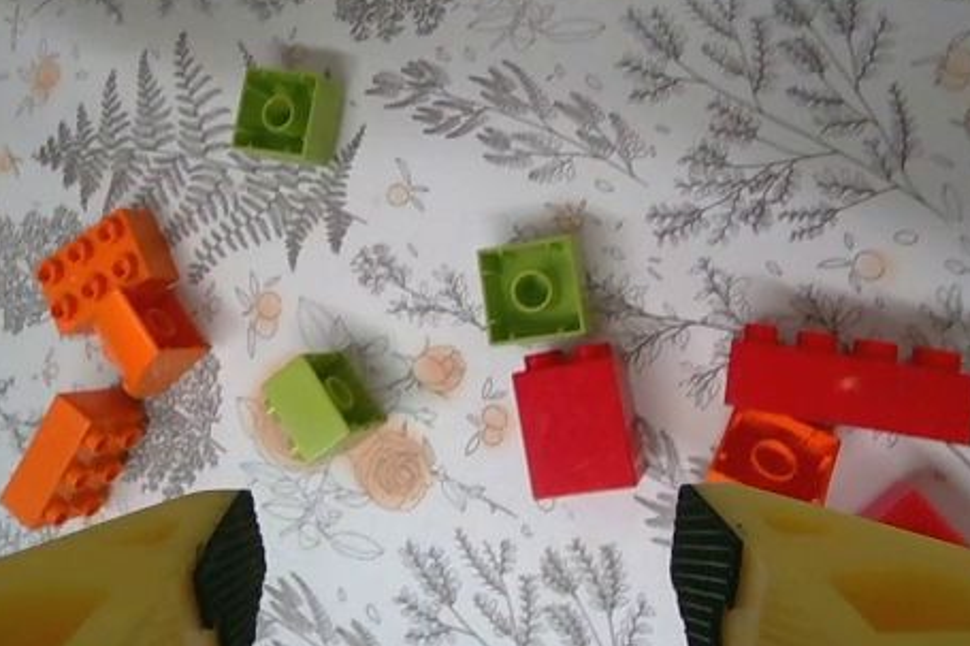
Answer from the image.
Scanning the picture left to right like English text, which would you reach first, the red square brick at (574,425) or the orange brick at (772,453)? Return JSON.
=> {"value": "the red square brick"}
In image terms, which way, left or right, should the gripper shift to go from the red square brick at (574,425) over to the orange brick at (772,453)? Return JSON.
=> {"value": "right"}
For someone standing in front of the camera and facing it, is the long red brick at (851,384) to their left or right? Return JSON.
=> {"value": "left"}
